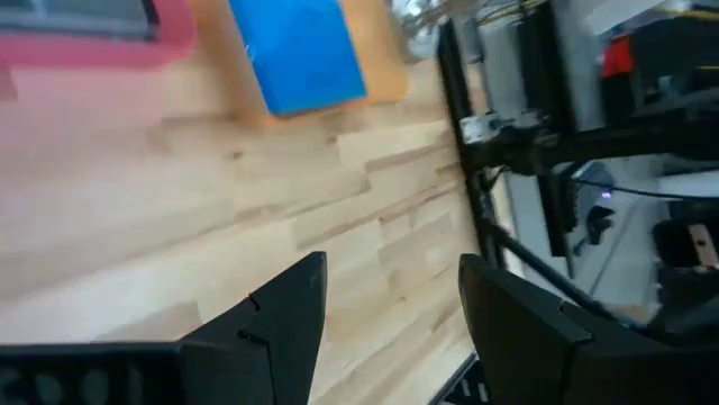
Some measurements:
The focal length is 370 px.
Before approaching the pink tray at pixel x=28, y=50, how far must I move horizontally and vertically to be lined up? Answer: 26.6 cm left, 7.3 cm up.
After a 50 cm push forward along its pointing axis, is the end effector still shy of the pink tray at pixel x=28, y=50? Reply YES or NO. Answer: NO.
